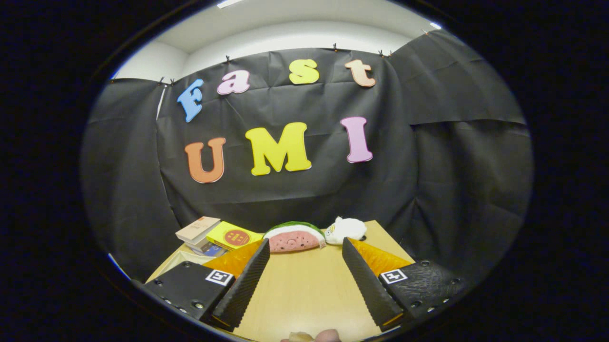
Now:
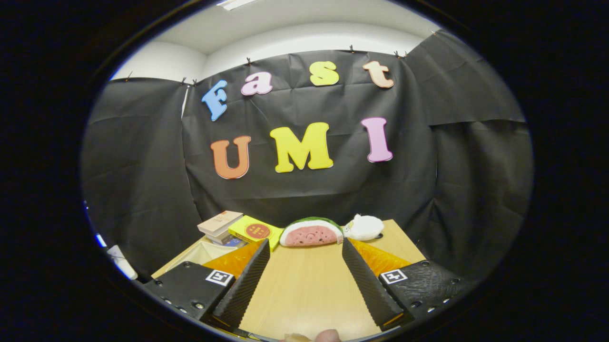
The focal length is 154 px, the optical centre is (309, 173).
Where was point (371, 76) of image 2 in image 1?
[353, 74]
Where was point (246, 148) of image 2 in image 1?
[220, 151]
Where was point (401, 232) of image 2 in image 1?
[385, 233]
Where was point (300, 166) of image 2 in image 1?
[278, 168]
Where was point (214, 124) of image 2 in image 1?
[188, 125]
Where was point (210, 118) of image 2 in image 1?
[184, 120]
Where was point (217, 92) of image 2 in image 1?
[193, 91]
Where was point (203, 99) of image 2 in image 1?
[179, 99]
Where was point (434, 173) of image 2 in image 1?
[415, 172]
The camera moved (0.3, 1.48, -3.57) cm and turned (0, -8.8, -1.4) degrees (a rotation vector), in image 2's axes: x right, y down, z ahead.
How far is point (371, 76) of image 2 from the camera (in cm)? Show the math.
Same point in image 1: (353, 74)
Lens distortion: too large to triangulate
Depth ≈ 76.4 cm
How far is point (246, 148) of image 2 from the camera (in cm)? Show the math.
Same point in image 1: (220, 151)
Lens distortion: too large to triangulate
Depth ≈ 93.1 cm
